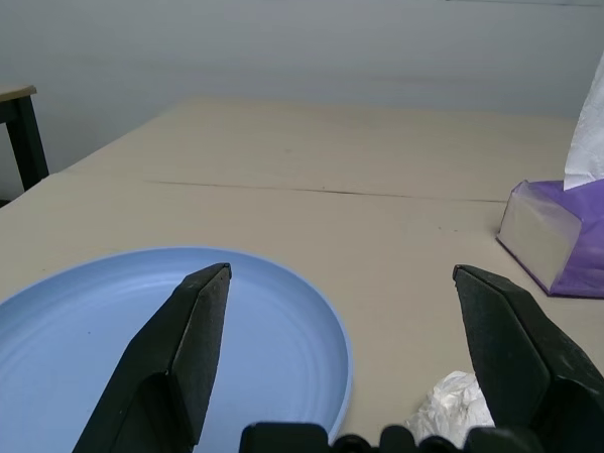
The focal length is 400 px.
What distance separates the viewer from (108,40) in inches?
45.85

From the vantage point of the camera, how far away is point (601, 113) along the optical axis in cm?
28.6

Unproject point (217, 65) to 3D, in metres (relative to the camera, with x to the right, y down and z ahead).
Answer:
(-0.245, -0.466, 1.148)

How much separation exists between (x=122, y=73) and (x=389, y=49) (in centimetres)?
79.2

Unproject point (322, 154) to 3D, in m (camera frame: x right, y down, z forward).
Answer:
(0.029, -0.102, 0.569)

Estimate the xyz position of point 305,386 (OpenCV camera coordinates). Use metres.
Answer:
(0.001, 0.077, 0.188)

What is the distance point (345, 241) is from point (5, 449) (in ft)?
0.837

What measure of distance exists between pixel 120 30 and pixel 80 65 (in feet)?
0.586

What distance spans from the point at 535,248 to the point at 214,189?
312 millimetres

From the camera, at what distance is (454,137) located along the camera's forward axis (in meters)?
0.718

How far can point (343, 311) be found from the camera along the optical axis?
0.848ft

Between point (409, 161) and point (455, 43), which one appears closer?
point (409, 161)

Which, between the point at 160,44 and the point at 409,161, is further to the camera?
the point at 160,44

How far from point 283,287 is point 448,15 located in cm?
104.6

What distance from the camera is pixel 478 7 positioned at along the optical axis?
3.300 feet

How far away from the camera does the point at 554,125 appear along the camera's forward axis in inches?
34.50

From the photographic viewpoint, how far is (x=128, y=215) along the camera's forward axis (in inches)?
14.34

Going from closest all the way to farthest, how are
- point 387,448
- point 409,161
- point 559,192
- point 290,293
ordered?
1. point 387,448
2. point 290,293
3. point 559,192
4. point 409,161

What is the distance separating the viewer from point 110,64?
1.194 meters

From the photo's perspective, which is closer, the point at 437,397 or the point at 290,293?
the point at 437,397

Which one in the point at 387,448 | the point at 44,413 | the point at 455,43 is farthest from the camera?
the point at 455,43

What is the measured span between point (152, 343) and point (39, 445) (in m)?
0.127

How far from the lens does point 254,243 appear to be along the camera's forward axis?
0.330 metres
